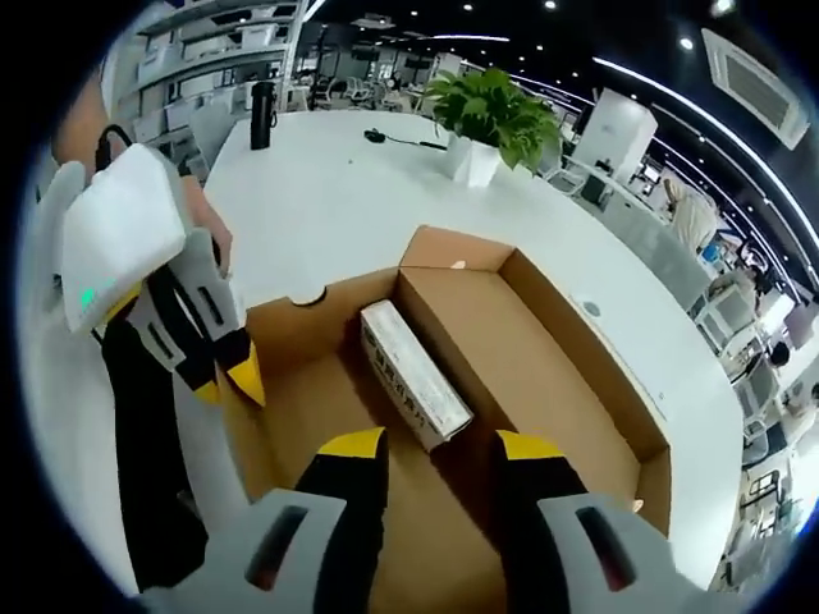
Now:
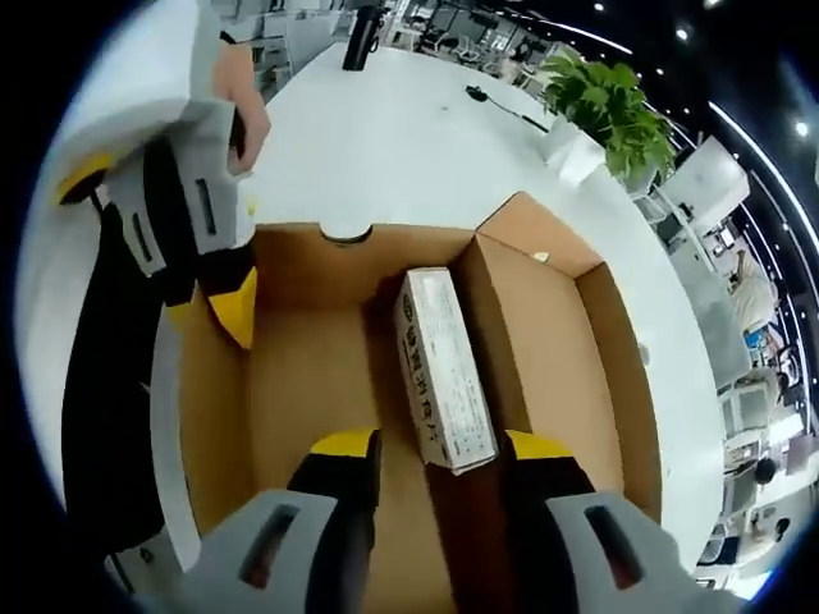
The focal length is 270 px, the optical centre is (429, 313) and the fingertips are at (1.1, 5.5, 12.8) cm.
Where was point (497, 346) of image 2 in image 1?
[444, 344]
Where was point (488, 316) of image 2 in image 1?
[430, 324]
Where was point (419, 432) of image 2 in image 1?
[413, 429]
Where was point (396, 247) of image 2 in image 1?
[346, 297]
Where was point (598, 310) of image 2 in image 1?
[525, 288]
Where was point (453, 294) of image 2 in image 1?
[399, 316]
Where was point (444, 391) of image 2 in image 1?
[416, 384]
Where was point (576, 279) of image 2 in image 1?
[498, 271]
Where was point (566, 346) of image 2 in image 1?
[502, 324]
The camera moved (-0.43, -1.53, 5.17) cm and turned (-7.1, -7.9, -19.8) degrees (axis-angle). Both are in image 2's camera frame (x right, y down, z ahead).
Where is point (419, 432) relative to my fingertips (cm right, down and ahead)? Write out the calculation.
Match in image 1: (413, 429)
Lens distortion: small
Corrected for the turn = (413, 429) rotated by (7.1, 7.9, 19.8) degrees = (419, 386)
Shift in y = 386 - 432 = -46 px
Pixels from centre = 386 - 313 = 73 px
Depth = (focal length × move down - pixels from centre × move ahead) / shift = (270 × (-1.53) - 73 × 5.17) / (-46) = (-413.1 - 377.41) / (-46) = -790.51 / (-46) = 17.2 cm
Right of the camera ≈ -0.7 cm
Down from the camera ≈ 8.2 cm
Offset = (right, down, depth) - fingertips = (-0.7, 8.2, 17.2) - (1.1, 5.5, 12.8) = (-1.8, 2.7, 4.4) cm
Is that point where the fingertips would close? no
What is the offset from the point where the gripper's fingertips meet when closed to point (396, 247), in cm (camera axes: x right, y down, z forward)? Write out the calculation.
Match in image 1: (346, 297)
Lens distortion: small
Corrected for the turn = (346, 297) rotated by (7.1, 7.9, 19.8) degrees = (399, 244)
Shift in x = 399 - 396 = 3 px, too small to triangulate
Depth ≈ 14.8 cm
Right of the camera = (x - centre x) × depth / focal length = (396 - 429) × 14.8 / 270 = -1.8 cm
Down from the camera = (y - centre y) × depth / focal length = (247 - 313) × 14.8 / 270 = -3.6 cm
Offset = (right, down, depth) - fingertips = (-1.8, -3.6, 14.8) - (1.1, 5.5, 12.8) = (-2.9, -9.1, 2.0) cm
Is that point where the fingertips would close? no
